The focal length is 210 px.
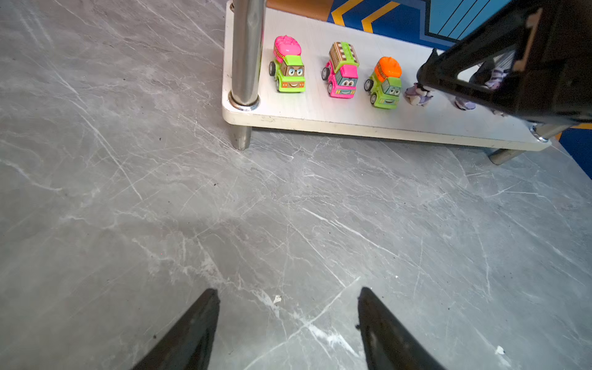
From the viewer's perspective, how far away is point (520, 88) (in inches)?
4.71

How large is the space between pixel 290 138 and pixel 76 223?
0.231 meters

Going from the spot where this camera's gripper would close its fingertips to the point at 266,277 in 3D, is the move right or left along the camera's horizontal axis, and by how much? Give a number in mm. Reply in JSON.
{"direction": "left", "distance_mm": 22}

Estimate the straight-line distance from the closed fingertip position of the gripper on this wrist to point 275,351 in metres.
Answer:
0.115

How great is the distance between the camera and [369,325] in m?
0.086

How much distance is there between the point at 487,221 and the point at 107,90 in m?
0.538

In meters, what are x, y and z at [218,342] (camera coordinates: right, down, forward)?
(-0.057, 0.122, 0.167)

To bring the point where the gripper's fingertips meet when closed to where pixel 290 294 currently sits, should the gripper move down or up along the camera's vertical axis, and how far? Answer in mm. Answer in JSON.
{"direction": "down", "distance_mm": 49}

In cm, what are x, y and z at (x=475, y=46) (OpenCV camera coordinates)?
(13.8, -9.4, 15.3)

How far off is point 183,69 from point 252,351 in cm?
32.6

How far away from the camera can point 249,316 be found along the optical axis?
0.590 feet

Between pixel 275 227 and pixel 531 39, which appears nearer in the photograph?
pixel 531 39

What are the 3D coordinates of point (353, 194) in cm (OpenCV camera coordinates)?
(8.3, 1.6, 26.8)

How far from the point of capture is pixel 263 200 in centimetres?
23.2

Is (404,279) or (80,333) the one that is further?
(404,279)

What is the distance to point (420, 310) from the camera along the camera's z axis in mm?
221

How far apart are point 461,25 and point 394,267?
2.233 feet

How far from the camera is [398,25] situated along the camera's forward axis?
1.770 feet

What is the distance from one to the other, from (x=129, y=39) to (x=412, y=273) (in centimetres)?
47.0

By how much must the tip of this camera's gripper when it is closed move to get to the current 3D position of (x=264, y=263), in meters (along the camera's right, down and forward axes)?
(-0.024, 0.025, 0.108)

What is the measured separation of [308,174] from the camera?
10.41 inches

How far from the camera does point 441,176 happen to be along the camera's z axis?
328 mm

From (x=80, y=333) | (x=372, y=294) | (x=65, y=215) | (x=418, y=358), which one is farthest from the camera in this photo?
(x=65, y=215)

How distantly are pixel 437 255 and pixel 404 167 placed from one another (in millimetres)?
121

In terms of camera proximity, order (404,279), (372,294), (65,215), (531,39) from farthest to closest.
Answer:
1. (404,279)
2. (65,215)
3. (531,39)
4. (372,294)

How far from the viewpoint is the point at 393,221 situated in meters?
0.264

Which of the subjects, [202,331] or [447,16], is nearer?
[202,331]
